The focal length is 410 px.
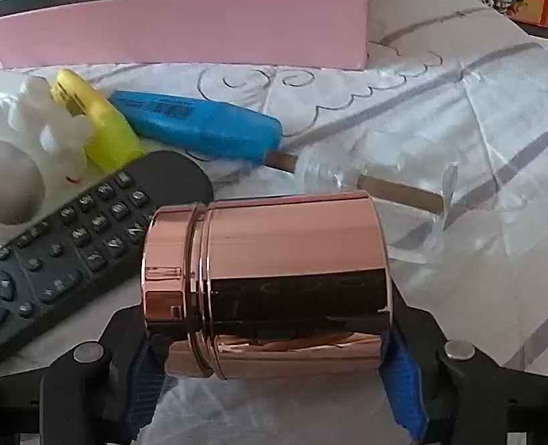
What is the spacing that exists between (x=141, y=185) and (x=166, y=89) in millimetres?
86

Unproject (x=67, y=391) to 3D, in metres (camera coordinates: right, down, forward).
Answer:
(-0.037, 0.032, 0.065)

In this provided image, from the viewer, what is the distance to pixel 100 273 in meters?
0.127

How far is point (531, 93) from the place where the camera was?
0.190 metres

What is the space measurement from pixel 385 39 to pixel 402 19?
0.039 meters

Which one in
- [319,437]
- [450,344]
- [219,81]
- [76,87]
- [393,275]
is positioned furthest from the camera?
[219,81]

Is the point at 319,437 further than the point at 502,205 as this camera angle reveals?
No

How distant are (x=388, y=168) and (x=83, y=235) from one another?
0.389ft

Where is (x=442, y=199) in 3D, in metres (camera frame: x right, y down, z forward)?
(0.058, -0.007, 0.133)

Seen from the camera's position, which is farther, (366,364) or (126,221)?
(126,221)

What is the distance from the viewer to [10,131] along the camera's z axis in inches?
5.62

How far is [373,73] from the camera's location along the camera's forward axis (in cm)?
20.9

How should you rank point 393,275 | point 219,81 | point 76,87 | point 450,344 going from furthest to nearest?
point 219,81, point 76,87, point 393,275, point 450,344

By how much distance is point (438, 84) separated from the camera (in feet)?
0.654

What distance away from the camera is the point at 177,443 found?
9.9cm

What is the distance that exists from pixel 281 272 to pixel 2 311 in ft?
0.326

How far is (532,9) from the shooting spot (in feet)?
2.895

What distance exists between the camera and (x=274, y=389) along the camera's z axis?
108 mm

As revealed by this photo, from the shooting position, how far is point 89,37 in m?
0.227

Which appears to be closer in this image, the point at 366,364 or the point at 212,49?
the point at 366,364

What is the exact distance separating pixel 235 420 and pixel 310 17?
18.8cm

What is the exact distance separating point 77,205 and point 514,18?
1.227m

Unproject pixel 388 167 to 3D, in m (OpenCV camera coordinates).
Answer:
(0.046, -0.022, 0.160)
